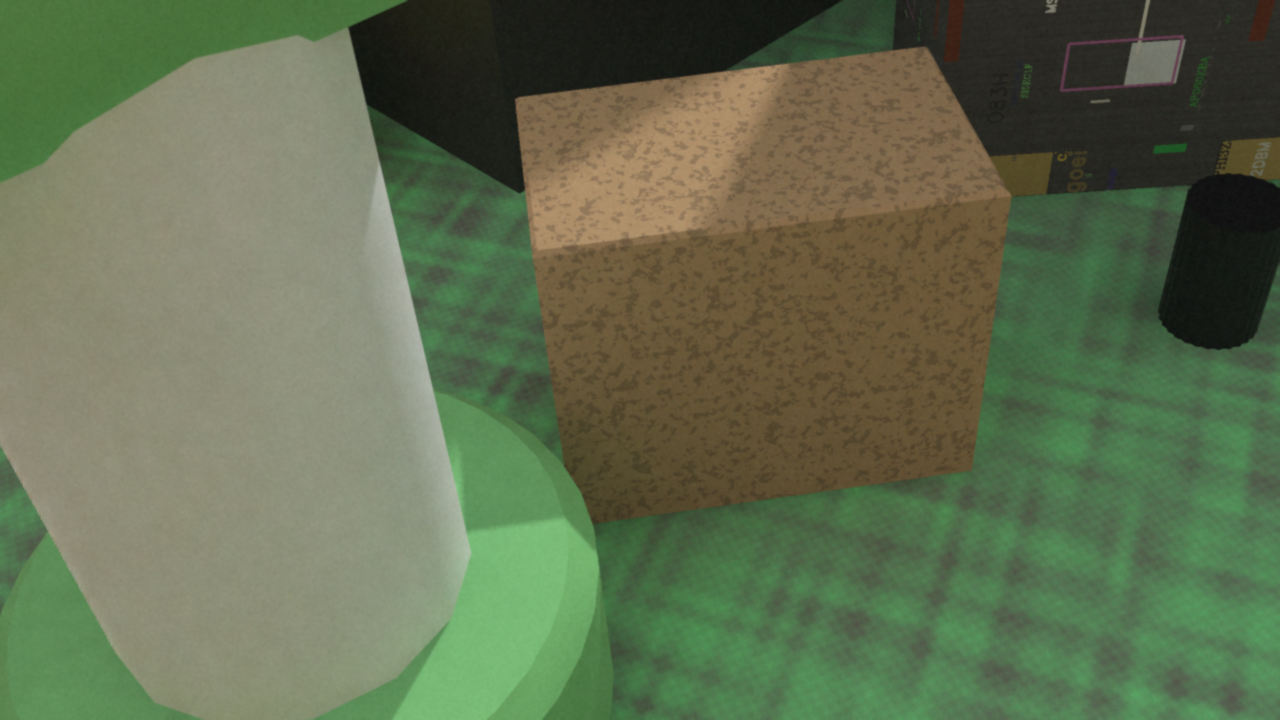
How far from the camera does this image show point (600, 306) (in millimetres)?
209

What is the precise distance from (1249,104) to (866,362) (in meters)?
0.13

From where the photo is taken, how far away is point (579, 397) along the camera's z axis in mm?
221

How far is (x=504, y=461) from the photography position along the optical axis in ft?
0.68

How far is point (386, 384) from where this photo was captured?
0.512 ft

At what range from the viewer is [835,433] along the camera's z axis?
23.4 centimetres

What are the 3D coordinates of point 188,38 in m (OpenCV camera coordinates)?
(-0.038, -0.027, 0.113)

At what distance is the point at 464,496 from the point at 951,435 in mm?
89

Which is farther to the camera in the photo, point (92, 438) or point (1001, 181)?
point (1001, 181)

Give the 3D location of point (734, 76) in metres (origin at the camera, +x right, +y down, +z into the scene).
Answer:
(0.016, -0.049, 0.233)

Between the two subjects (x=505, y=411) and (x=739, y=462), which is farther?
(x=505, y=411)

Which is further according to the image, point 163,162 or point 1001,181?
point 1001,181

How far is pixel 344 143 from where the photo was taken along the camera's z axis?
0.14 m

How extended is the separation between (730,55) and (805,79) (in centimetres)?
12.6

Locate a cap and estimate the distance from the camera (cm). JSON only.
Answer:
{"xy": [1222, 261], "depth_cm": 25.2}

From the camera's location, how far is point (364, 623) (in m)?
0.17

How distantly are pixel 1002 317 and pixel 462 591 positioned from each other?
0.451 feet

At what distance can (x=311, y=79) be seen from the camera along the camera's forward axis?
13.0 cm
